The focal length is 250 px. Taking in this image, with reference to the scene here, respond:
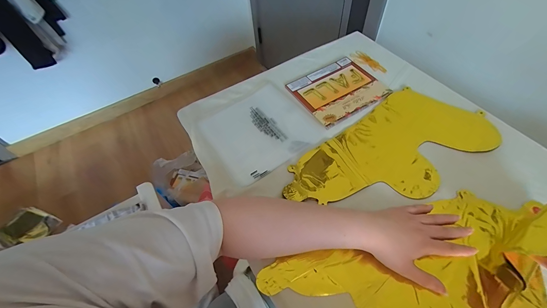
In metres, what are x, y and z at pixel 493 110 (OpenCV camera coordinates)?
(0.616, -0.122, 0.700)

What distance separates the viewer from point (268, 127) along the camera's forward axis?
53.9 cm

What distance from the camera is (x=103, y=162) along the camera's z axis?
4.831ft

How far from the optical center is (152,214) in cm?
32.1

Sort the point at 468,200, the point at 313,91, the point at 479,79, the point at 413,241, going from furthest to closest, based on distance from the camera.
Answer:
the point at 479,79, the point at 313,91, the point at 468,200, the point at 413,241

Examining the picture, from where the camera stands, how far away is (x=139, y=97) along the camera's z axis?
1629 mm

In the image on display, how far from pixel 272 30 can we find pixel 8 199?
1772 mm

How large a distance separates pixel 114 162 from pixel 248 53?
3.528 ft

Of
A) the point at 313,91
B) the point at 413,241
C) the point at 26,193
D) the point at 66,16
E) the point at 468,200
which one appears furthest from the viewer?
the point at 26,193

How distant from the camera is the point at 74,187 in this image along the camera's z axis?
1382mm

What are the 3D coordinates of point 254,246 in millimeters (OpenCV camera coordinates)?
(-27, 130, 353)

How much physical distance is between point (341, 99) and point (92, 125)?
5.196ft

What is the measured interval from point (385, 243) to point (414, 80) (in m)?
0.429

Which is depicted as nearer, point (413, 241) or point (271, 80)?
point (413, 241)

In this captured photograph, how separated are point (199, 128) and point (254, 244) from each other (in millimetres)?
301

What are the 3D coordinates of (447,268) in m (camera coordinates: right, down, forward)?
(0.261, 0.171, 0.375)

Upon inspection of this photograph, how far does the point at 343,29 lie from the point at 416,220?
0.865 meters

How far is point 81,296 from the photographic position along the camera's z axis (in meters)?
0.206

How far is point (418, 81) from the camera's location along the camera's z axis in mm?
605

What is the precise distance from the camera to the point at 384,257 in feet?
1.185

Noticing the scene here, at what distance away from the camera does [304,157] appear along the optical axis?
1.600 feet

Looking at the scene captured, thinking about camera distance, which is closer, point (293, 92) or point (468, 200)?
point (468, 200)

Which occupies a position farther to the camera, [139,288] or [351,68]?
[351,68]
